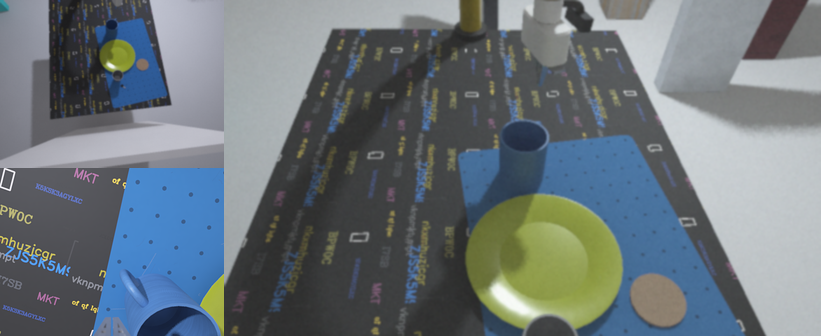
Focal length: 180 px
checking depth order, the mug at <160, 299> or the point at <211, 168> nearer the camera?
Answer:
the mug at <160, 299>
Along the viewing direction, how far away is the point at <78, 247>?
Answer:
~0.259 m
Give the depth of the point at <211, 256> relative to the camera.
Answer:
~0.261 m
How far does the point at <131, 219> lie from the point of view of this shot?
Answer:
~0.253 m
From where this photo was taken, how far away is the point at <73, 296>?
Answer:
~0.270 m
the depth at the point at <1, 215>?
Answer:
~0.252 m
